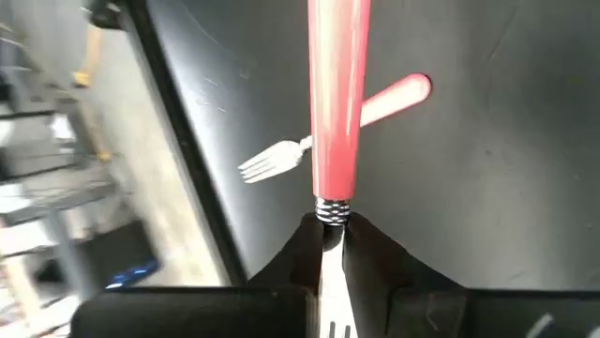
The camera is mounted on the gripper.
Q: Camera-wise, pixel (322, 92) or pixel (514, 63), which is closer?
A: pixel (322, 92)
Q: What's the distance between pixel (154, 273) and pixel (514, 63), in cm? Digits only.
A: 284.3
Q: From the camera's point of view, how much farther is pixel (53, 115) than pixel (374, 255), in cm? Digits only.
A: 257.9
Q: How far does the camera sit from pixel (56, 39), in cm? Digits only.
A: 254.5
